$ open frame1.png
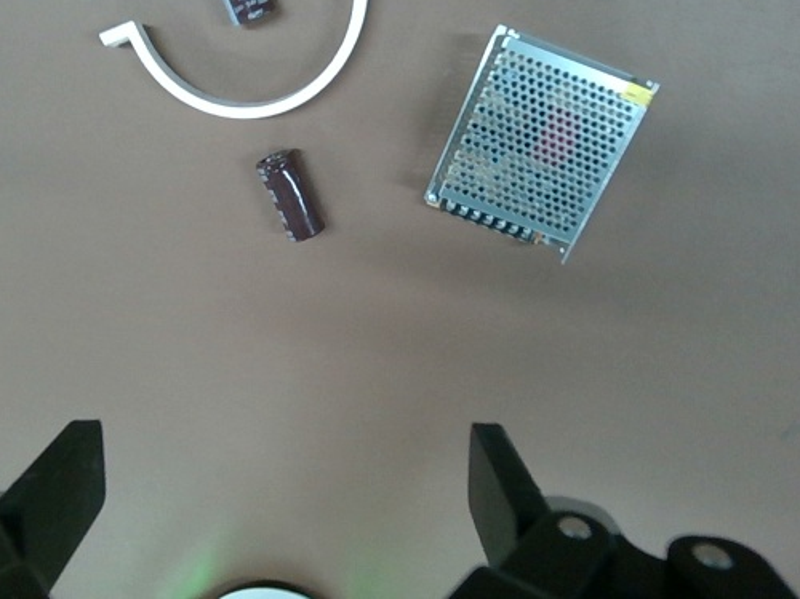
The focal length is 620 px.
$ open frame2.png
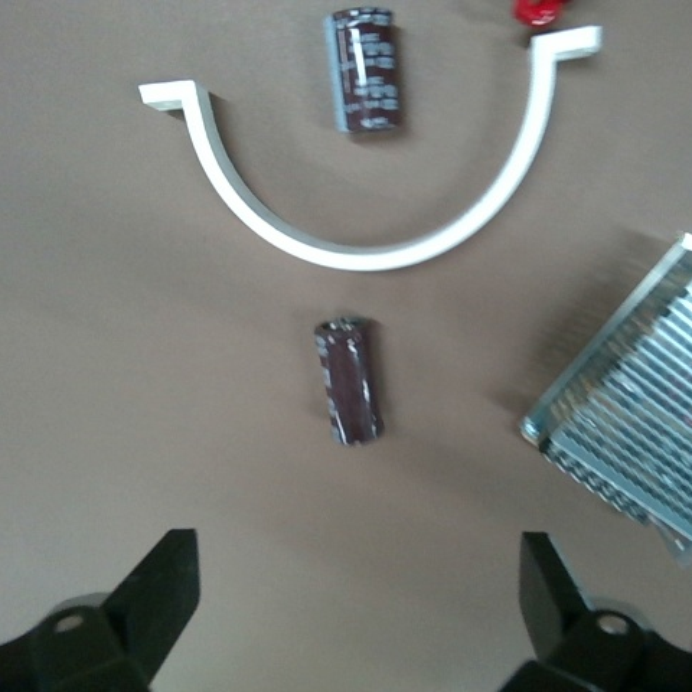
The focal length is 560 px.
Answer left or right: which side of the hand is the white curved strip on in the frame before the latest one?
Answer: left
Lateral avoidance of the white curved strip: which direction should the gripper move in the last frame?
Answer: left
